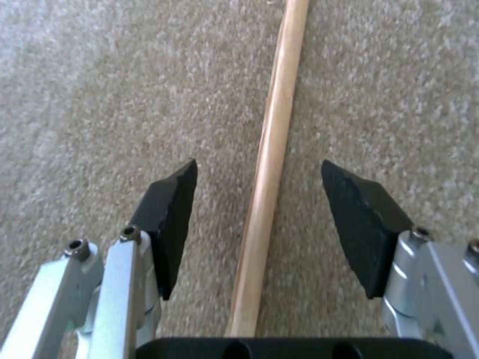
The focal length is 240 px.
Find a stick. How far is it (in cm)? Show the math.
Location: (271, 150)
Endpoints: (256, 166), (282, 170)
Size in pixels = sqrt((282 - 256)^2 + (170 - 166)^2) = 26 px
Real size: about 1.4 cm
Depth = focal length * real size / size in pixels = 240 * 1.4 / 26 = 12.9 cm
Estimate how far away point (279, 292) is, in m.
0.12
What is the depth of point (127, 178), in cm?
15.5
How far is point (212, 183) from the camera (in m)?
0.14
